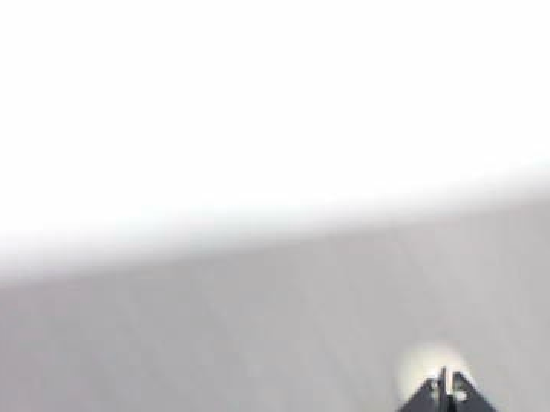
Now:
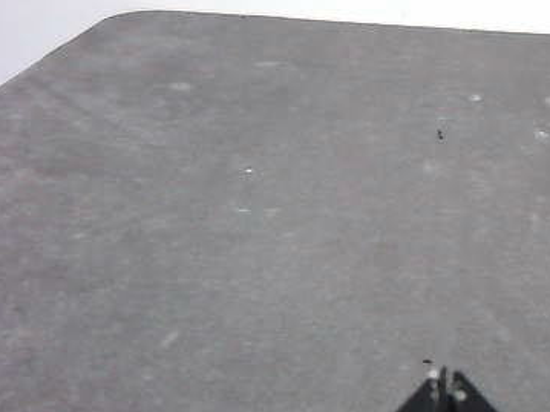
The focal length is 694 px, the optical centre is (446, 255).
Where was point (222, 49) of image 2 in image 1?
out of view
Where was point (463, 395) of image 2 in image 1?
on the gripper
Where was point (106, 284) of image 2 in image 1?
out of view
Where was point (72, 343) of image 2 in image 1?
out of view
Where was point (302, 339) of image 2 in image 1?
out of view
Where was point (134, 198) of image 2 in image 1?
out of view
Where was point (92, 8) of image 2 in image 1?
out of view
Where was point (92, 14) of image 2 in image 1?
out of view
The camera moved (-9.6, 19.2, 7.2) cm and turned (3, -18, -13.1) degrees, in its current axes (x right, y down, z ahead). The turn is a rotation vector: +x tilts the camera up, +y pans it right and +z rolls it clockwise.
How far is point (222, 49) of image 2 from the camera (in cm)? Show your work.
Same point in image 1: out of view, so can't triangulate
Depth: about 64.3 cm
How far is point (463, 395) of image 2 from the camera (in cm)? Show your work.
Same point in image 1: it moves with the camera, so can't triangulate
Depth: about 11.8 cm
